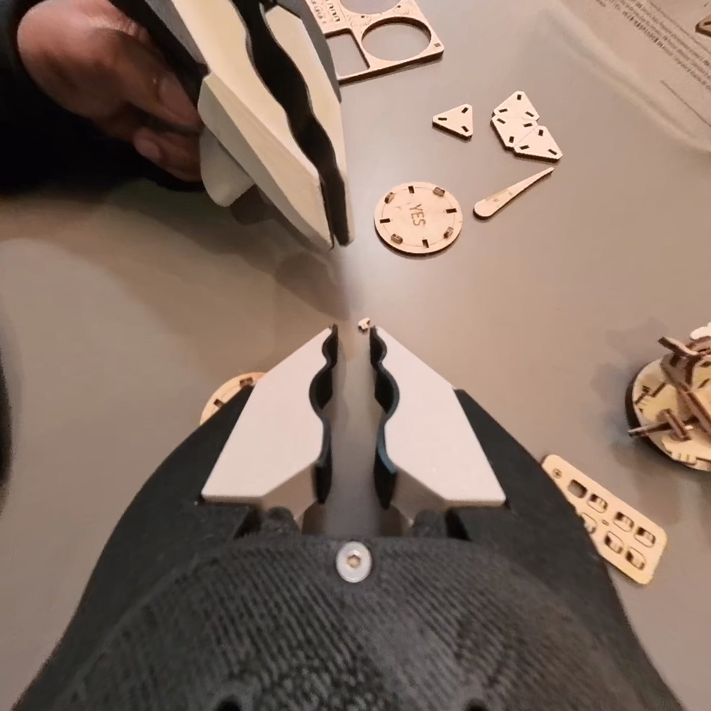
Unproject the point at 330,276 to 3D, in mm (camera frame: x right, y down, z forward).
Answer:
(-15, -47, 175)

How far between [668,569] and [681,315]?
12.3cm

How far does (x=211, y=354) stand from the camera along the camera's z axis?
163 mm

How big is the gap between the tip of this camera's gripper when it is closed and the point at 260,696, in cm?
12.9

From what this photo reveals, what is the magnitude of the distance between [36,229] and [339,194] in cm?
21.3

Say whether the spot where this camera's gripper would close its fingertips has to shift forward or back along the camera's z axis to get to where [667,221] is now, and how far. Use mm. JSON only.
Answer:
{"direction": "forward", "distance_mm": 23}

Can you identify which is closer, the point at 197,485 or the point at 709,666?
the point at 197,485

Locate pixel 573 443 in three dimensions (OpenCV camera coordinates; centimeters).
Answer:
(10.4, 4.2, 14.2)

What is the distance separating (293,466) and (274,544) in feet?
0.06

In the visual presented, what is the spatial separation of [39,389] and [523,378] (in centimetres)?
25.6

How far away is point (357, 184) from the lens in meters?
0.19

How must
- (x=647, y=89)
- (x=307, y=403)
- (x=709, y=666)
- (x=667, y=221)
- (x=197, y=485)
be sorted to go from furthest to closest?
(x=647, y=89)
(x=667, y=221)
(x=709, y=666)
(x=307, y=403)
(x=197, y=485)

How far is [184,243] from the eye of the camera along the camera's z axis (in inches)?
7.30

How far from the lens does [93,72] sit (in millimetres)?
125

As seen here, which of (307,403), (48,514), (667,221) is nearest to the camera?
(307,403)

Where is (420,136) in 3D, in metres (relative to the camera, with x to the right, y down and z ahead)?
(0.045, -0.150, 0.204)

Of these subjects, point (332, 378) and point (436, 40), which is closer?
point (332, 378)

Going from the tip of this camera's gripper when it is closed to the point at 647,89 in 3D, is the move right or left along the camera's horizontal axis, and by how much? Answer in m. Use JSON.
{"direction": "right", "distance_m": 0.199}

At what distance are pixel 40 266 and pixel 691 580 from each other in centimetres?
37.0

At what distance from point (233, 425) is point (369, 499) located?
0.278 ft

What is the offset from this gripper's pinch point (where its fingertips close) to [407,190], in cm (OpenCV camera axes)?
(3.3, -9.0, 3.5)

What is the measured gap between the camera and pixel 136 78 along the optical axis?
0.12 metres

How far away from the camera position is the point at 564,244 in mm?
174

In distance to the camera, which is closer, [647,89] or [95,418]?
[95,418]

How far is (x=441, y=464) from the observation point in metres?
0.07

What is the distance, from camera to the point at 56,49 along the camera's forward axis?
124 mm

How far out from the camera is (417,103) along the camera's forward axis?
0.701ft
